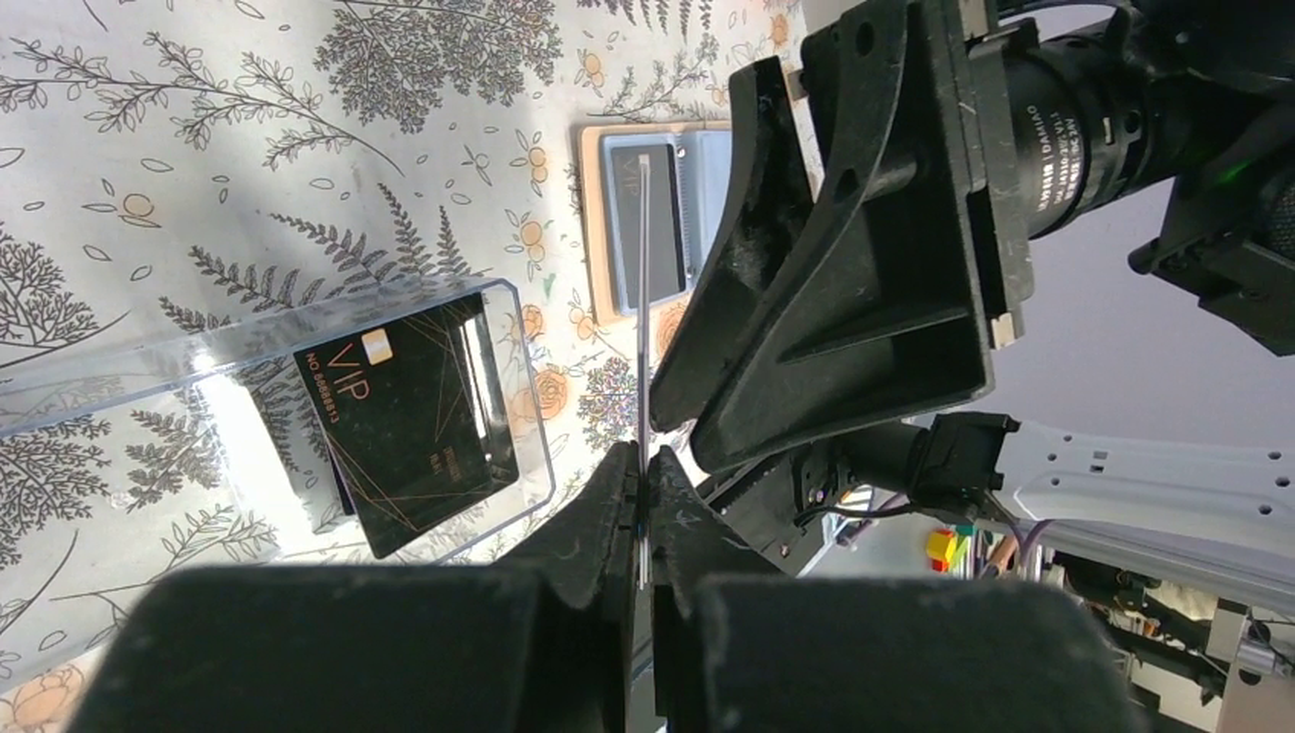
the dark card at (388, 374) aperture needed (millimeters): 56
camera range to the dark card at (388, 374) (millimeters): 231
